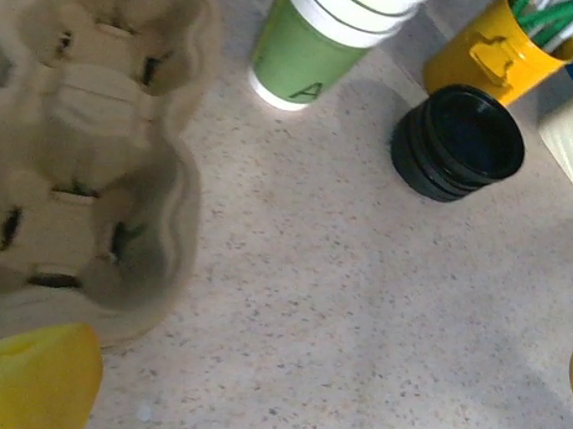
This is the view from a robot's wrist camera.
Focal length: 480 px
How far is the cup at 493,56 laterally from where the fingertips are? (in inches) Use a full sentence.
The left/right displacement of the cup at 493,56 relative to the tool tip is 5.6 in to the right.
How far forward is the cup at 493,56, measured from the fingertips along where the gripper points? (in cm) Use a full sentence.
In the gripper's forward direction, the gap from the tips to the cup at 493,56 measures 36.8 cm.
